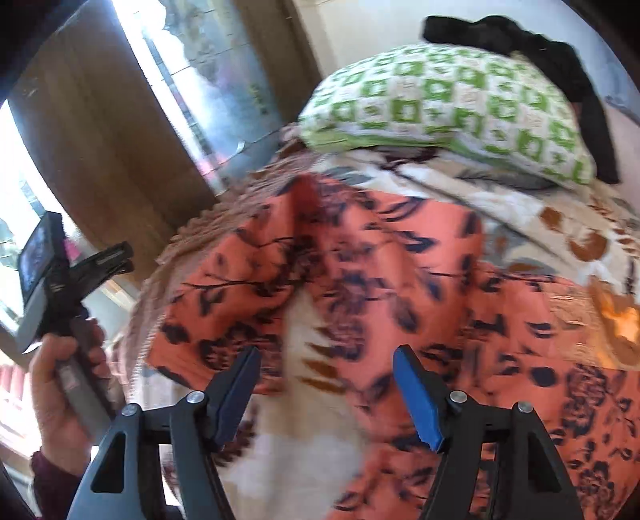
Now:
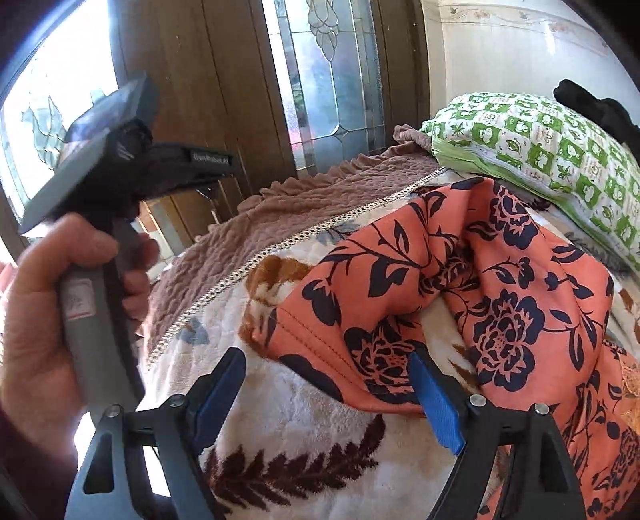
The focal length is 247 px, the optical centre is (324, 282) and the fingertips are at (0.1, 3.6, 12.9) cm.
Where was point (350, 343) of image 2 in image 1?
[204, 351]
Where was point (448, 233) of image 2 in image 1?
[279, 237]
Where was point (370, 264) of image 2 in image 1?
[198, 295]
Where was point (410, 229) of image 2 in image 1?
[230, 254]
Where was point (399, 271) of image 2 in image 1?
[220, 292]
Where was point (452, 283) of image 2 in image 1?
[310, 272]
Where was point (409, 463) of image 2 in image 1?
[280, 432]
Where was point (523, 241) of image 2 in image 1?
[339, 220]
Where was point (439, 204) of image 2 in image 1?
[267, 215]
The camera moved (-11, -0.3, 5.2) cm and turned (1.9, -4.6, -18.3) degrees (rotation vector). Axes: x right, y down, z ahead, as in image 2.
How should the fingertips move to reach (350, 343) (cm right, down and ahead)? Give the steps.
Same point in image 1: (204, 351)
Lens distortion: too large to triangulate
Depth by eye ≈ 13.5 cm
Right of the camera ≈ 1.5 cm
Down from the camera ≈ 3.5 cm
From the fingertips = (right, down, depth) − fingertips = (1.5, 3.5, 13.5) − (0.1, 3.6, 12.9) = (1.4, -0.1, 0.6) cm
Between the fingers? maybe
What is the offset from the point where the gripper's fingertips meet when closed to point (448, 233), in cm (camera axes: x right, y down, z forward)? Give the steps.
Same point in image 1: (279, 237)
Lens distortion: too large to triangulate
Depth by eye ≈ 16.5 cm
Right of the camera ≈ 9.2 cm
Down from the camera ≈ -3.7 cm
From the fingertips = (right, down, depth) − fingertips = (9.2, -3.7, 16.5) − (0.1, 3.6, 12.9) = (9.1, -7.3, 3.6) cm
Between the fingers? no
